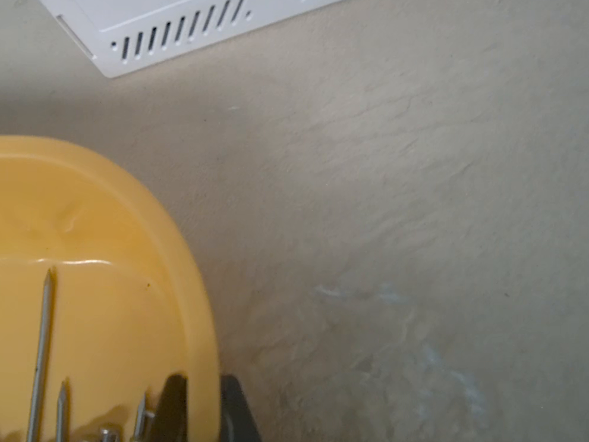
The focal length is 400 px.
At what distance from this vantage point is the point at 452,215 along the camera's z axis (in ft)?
0.459

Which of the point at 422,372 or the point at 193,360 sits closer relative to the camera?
the point at 193,360

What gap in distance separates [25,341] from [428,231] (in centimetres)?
14.4

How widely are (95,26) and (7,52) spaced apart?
9.0 cm

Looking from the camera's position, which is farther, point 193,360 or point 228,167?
point 228,167

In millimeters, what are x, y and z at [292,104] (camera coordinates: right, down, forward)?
(-1, -42, 155)

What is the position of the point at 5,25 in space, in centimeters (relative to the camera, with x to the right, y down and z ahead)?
(-16.3, -10.3, 18.8)

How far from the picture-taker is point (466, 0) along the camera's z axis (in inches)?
6.24

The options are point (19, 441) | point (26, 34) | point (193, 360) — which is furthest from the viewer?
point (26, 34)

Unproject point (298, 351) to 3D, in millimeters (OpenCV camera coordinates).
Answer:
(0, 37, 134)

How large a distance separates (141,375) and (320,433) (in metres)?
0.058

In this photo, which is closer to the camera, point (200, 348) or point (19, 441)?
point (200, 348)

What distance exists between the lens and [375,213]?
0.142 meters

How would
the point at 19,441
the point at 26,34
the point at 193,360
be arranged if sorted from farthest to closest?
the point at 26,34 > the point at 19,441 > the point at 193,360

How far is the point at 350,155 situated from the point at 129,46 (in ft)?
0.326

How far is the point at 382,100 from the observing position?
152mm

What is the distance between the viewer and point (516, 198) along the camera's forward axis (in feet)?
0.458

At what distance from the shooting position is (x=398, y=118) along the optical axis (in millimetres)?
150

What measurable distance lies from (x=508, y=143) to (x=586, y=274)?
0.039m

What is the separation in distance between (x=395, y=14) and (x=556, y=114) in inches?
2.41

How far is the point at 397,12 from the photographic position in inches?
6.33

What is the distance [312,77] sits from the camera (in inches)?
6.20

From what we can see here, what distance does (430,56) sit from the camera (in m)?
0.154
